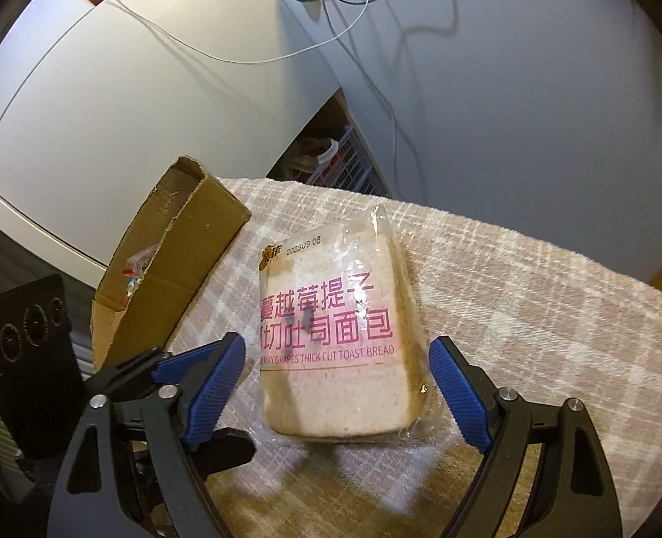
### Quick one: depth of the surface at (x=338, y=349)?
approximately 0.11 m

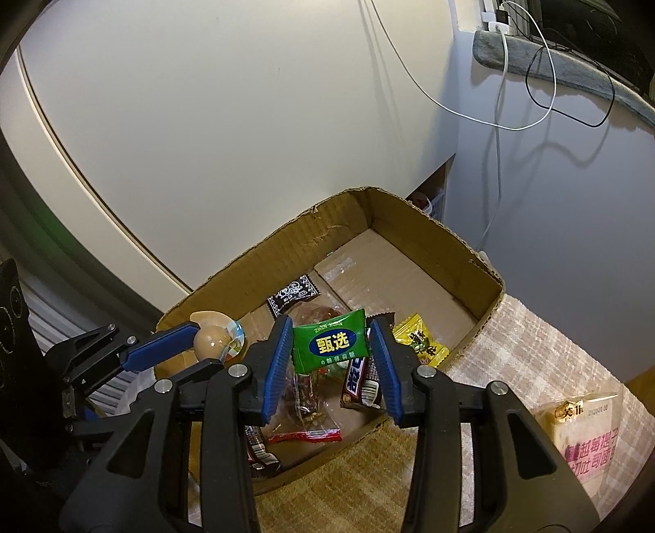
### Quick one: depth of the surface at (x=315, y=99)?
approximately 0.24 m

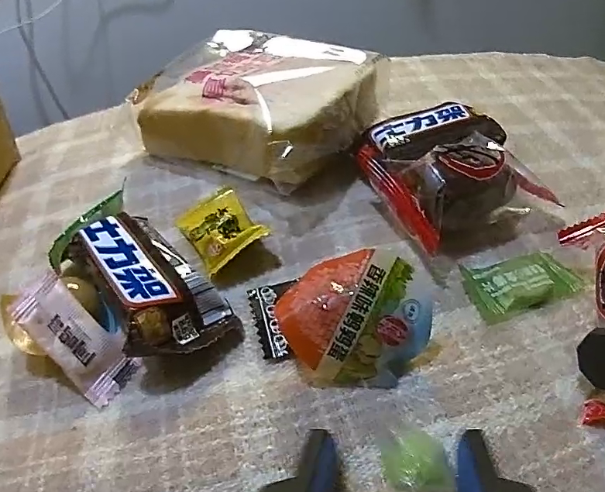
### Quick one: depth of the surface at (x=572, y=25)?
approximately 0.72 m

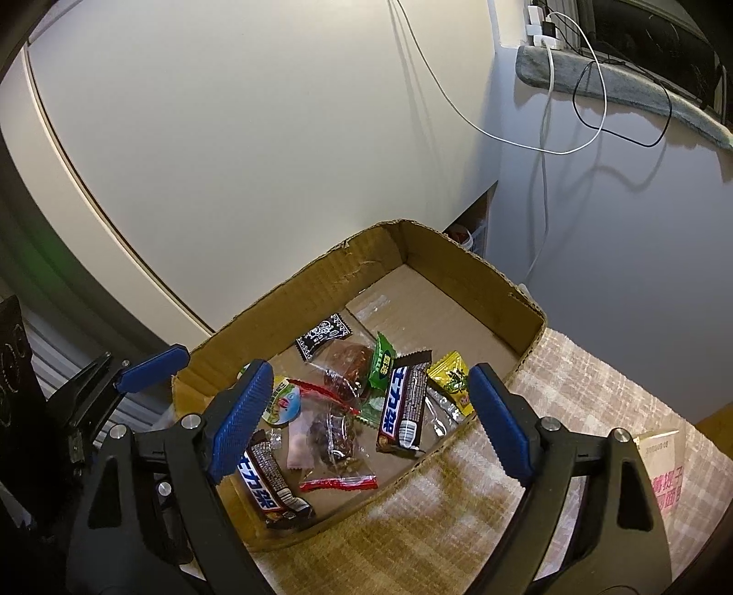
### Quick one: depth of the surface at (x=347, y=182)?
approximately 0.31 m

